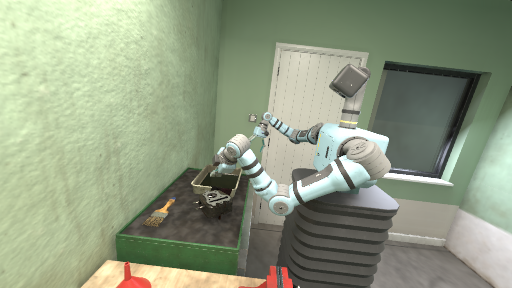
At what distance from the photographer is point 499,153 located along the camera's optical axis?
1.838m

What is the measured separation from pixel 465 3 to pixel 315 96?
151.3cm

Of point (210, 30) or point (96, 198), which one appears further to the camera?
point (210, 30)

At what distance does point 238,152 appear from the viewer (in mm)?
561

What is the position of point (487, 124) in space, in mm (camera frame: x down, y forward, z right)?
(-202, 1905, 2401)

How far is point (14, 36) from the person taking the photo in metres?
0.350

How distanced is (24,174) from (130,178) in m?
0.345

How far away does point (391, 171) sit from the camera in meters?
2.154

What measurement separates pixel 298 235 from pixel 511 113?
103.77 inches

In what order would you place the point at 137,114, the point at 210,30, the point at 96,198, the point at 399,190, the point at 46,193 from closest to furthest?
the point at 46,193
the point at 96,198
the point at 137,114
the point at 210,30
the point at 399,190

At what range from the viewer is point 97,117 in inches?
21.61

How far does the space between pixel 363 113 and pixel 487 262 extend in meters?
1.914

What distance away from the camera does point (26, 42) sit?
0.369m

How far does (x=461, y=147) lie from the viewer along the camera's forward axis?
6.492ft

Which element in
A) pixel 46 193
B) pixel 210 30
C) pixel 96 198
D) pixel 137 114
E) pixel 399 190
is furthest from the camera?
pixel 399 190

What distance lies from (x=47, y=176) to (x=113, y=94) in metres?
0.290

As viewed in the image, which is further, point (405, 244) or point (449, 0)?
point (405, 244)

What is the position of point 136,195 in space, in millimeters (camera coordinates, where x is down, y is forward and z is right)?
(218, 779, -507)

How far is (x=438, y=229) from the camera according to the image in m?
2.221

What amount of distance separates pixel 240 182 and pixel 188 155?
0.434 m

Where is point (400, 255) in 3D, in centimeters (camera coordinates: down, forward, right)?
(123.8, 204.0, 160.5)

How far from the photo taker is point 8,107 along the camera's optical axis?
354 millimetres

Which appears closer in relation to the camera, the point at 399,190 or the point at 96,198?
the point at 96,198
